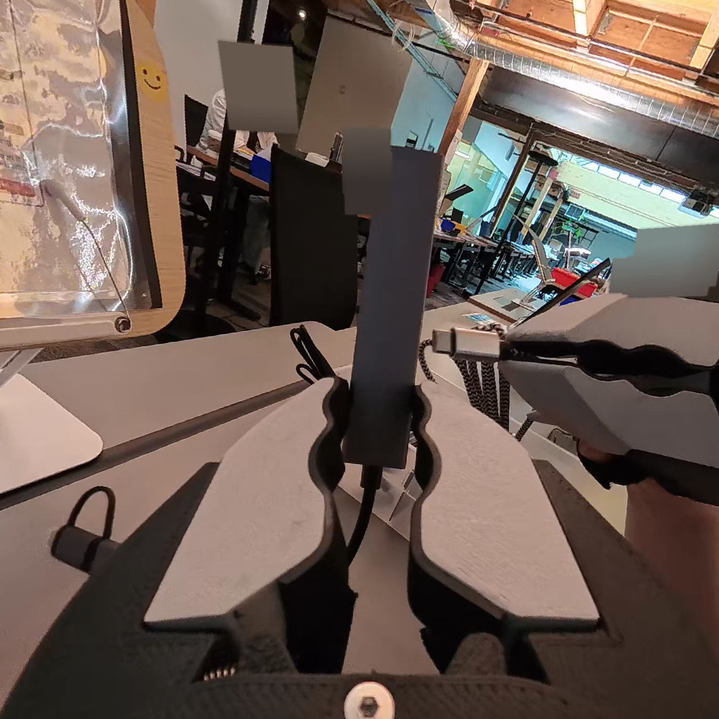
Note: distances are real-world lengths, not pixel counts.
Query: Estimate the distance that separates point <610, 6> and point <210, 124>. Roughly is fine. Reply in plain English.
Result: It's about 494 cm.
Query: Figure out whether point <210, 124> or point <671, 366> is nearer the camera. Reply in plain English.
Result: Looks like point <671, 366>.
Query: What's the z-distance of point <537, 550> from the camera? Roughly is fine. Reply in plain English.
Result: The depth is 7 cm.
Query: Let me know the depth of point <78, 557>. Roughly is fine. Reply in plain English.
Result: Looks like 29 cm.
Query: Depth order question: does point <482, 635> come after point <610, 6> going away from the camera?
Result: no
